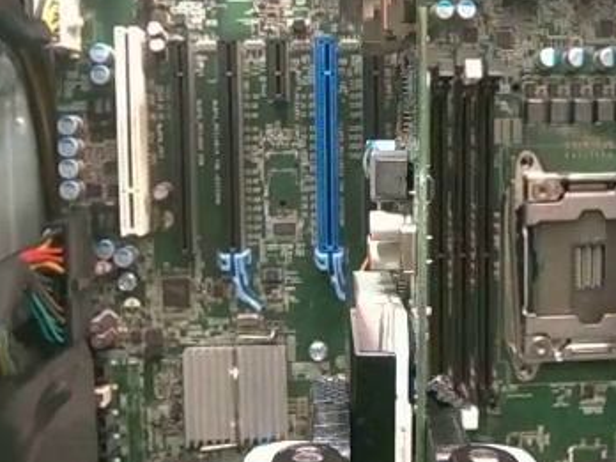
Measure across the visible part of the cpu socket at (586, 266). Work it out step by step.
True span ≈ 8.3 cm
Edges: (585, 175), (588, 361)
Apparent span = √((588 - 585)² + (361 - 175)²) = 186 px
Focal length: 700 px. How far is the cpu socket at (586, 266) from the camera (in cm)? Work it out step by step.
Distance = focal length · true span / apparent span = 700 · 8.3 / 186 = 31.2 cm
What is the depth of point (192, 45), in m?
0.295
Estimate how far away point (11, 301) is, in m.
0.238
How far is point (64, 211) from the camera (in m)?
0.294
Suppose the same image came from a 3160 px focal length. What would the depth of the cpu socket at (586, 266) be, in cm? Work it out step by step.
Distance = focal length · true span / apparent span = 3160 · 8.3 / 186 = 141.0 cm
